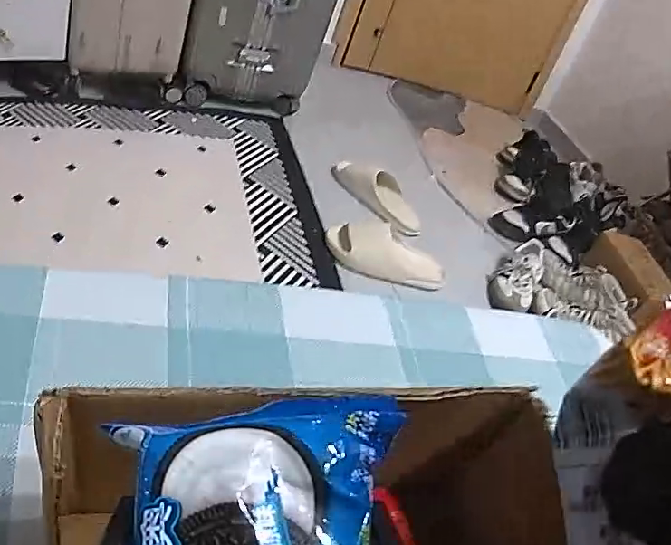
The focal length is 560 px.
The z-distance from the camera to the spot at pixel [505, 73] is 275.8 centimeters.
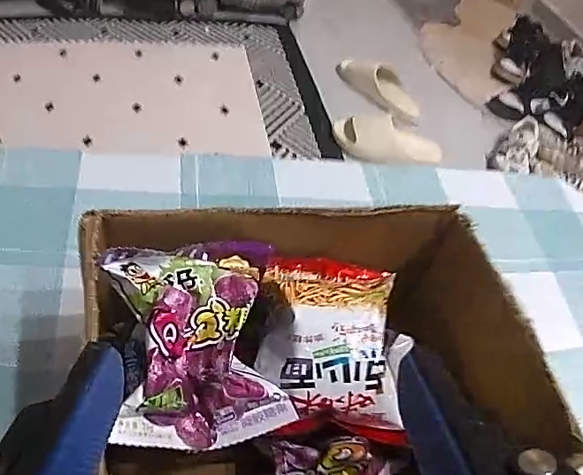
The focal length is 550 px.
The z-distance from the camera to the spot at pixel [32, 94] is 130.7 centimeters.
